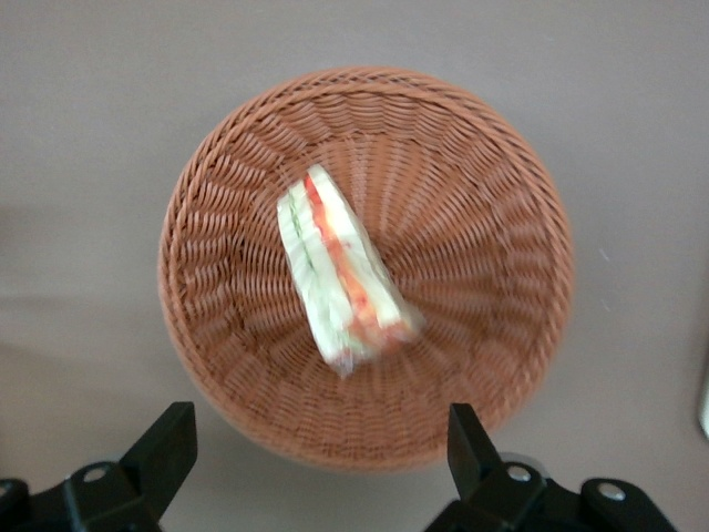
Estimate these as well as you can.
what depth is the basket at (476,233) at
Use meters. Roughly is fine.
0.33 m
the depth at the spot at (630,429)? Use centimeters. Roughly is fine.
38 cm
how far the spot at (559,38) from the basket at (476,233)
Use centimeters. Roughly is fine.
15 cm
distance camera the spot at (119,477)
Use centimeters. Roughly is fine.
11 cm
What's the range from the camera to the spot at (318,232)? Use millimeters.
274 mm
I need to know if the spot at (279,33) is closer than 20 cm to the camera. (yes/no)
no
